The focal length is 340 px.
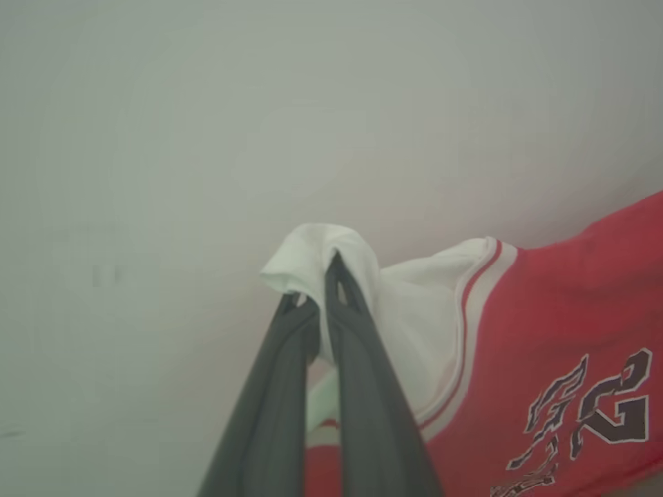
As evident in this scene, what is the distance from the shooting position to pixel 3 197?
0.184m

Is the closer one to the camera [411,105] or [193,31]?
[193,31]

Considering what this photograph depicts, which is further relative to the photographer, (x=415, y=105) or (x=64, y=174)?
(x=415, y=105)

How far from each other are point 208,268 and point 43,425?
0.537 ft

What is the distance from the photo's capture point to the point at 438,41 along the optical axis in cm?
22.1

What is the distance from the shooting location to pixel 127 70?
0.602ft

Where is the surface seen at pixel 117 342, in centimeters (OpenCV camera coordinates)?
(-13.8, 6.0, 21.7)

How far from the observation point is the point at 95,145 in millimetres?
187

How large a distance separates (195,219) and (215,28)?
112 mm

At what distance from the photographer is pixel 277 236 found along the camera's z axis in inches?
8.76

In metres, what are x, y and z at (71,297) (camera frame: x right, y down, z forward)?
(-0.158, 0.030, 0.202)

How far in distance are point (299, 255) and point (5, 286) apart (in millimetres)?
213

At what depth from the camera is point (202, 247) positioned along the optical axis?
8.36 inches

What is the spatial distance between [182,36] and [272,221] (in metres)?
0.118

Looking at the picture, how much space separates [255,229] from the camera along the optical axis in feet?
0.714

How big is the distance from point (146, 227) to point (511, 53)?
0.921ft

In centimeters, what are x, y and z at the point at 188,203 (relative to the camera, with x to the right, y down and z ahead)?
(-8.7, -2.8, 20.5)

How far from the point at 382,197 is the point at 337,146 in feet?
0.159

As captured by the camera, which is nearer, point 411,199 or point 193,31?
point 193,31

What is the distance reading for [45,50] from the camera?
0.175 meters

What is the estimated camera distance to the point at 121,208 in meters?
0.197
